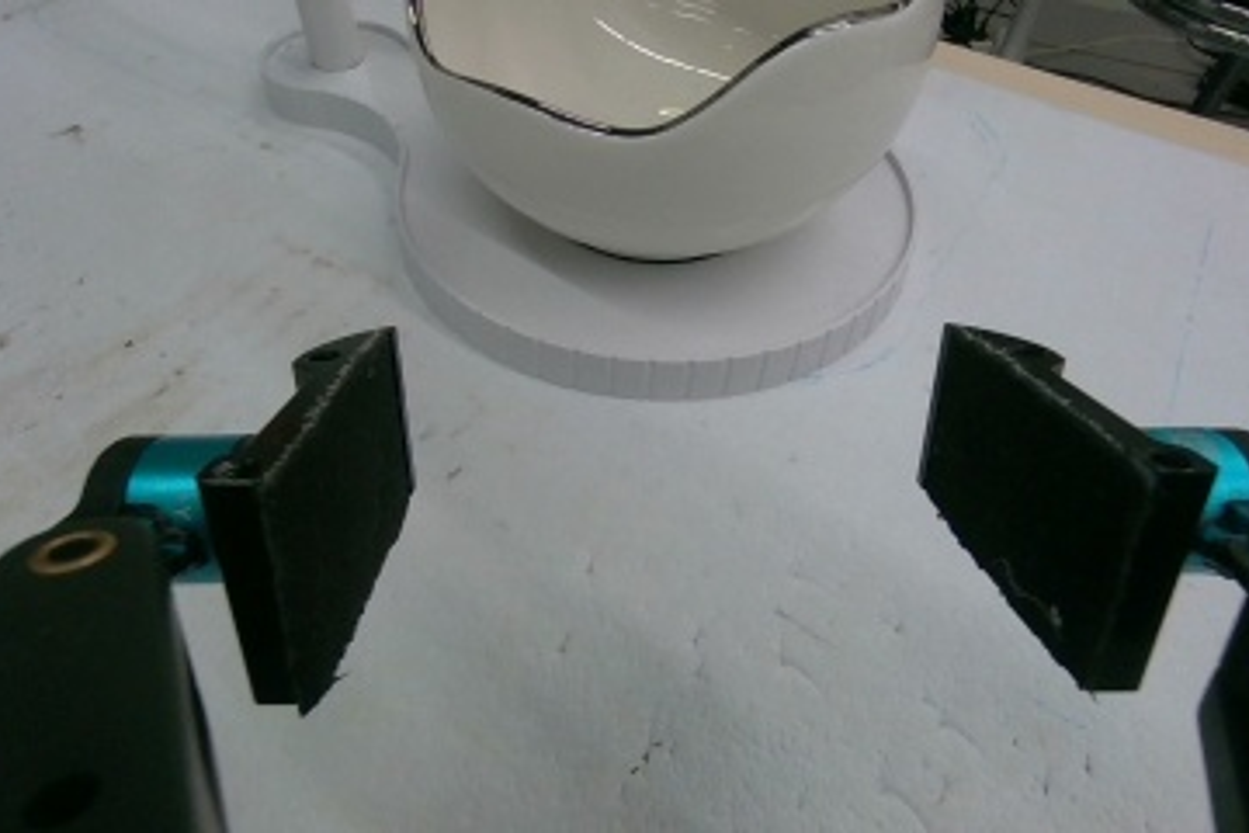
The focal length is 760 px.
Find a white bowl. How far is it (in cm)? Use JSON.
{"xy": [588, 140], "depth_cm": 16.0}
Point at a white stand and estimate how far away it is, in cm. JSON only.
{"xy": [706, 327], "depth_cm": 20.2}
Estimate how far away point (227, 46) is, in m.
0.324
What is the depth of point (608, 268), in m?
0.216
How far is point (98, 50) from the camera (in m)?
0.321
